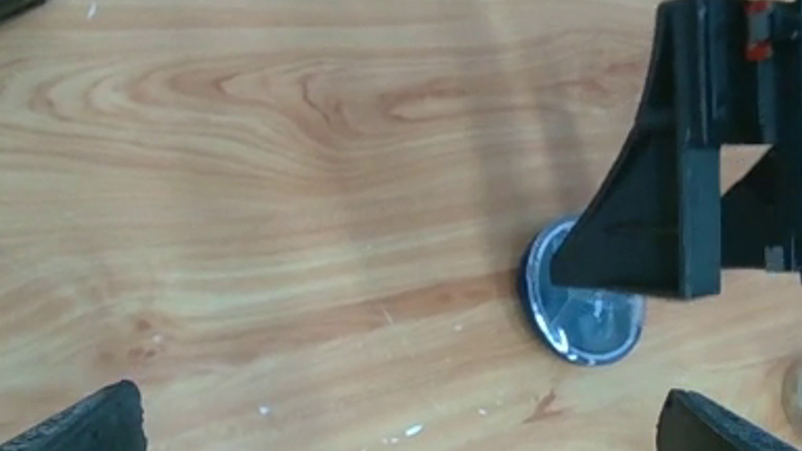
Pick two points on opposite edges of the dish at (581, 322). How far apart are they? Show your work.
Physical span ≈ 7.5 cm
Edge pixels: (528, 244), (624, 357)
Span in the image = sqrt((624 - 528)^2 + (357 - 244)^2) = 148 px
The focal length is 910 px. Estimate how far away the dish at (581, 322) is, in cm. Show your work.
Depth = focal length * physical span / span in the image = 910 * 7.5 / 148 = 46.1 cm
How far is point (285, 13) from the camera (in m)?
0.41
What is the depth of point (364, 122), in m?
0.42
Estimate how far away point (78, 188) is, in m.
0.34
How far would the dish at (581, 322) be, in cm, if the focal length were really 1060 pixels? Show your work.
Depth = focal length * physical span / span in the image = 1060 * 7.5 / 148 = 53.7 cm
